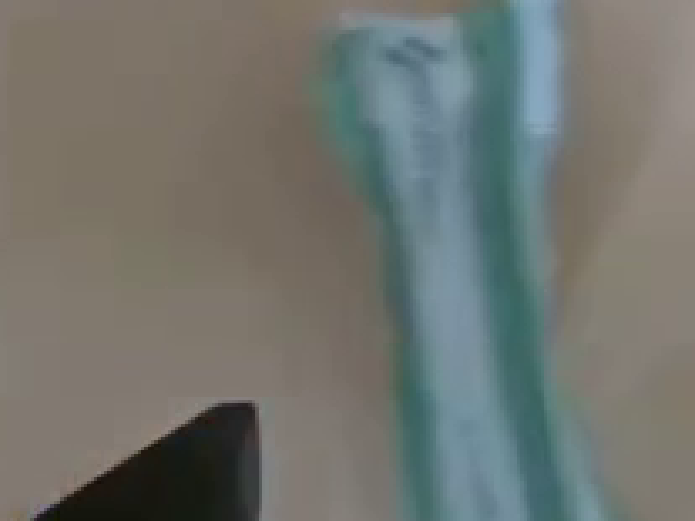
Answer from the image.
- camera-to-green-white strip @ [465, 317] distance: 13.7 cm
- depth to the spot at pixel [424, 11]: 12.9 cm
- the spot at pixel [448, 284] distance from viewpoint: 13.6 cm
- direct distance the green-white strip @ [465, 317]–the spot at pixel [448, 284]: 0.5 cm
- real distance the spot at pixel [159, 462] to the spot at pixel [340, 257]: 5.2 cm
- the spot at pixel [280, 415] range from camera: 14.1 cm
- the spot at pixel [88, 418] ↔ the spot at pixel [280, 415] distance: 2.5 cm
